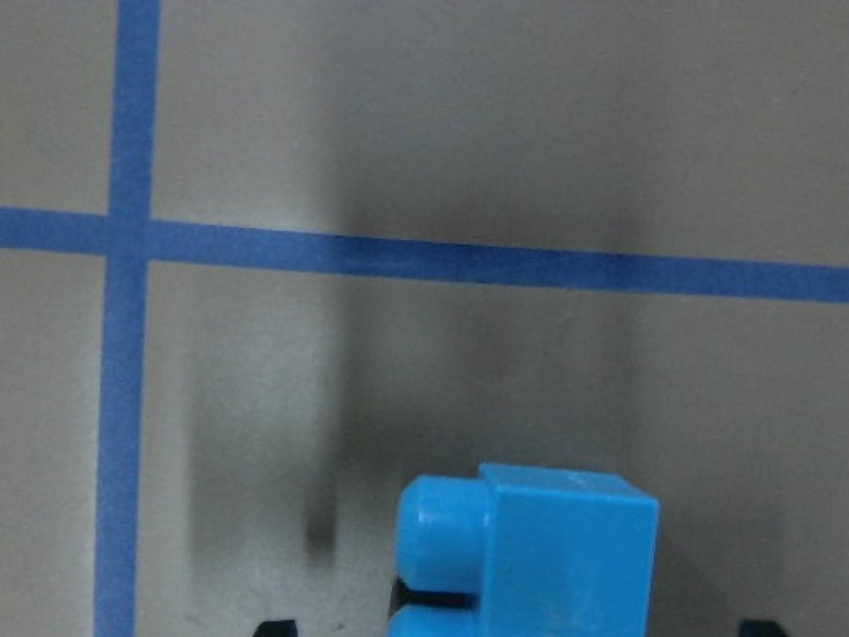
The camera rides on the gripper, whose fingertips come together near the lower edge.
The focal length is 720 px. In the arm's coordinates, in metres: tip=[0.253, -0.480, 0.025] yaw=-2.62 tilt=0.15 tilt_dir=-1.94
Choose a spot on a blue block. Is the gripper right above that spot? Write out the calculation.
Blue block: at (547, 549)
Where the gripper would land: (523, 632)
Offset right in the picture ~ 0.006 m
Offset up in the picture ~ 0.018 m
Picture right, in the arm's axes = (cos(yaw), sin(yaw)) = (cos(-2.62), sin(-2.62)) = (-0.867, -0.498)
Picture up, in the arm's axes = (-sin(yaw), cos(yaw)) = (0.498, -0.867)
Move = offset right * picture right + offset up * picture up = 0.006 * (-0.867, -0.498) + 0.018 * (0.498, -0.867) = (0.004, -0.019) m
Goal = tip + move = (0.253, -0.480) + (0.004, -0.019) = (0.257, -0.499) m
Length of the move = sqrt(0.004**2 + (-0.019)**2) = 0.019 m
Lined up (within 0.02 m)? 0.019 < 0.02, so yes
